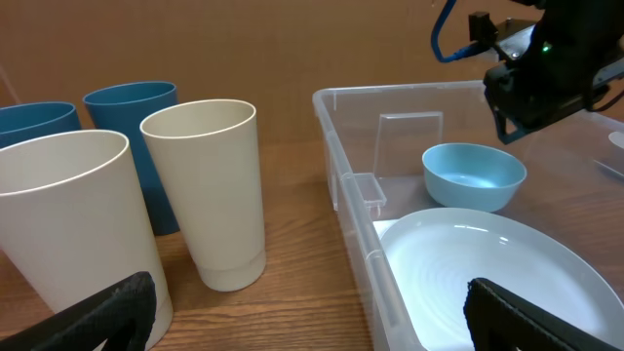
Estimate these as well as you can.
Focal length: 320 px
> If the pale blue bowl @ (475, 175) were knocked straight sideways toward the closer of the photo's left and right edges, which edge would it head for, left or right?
Right.
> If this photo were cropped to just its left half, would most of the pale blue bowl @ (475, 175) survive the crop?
No.
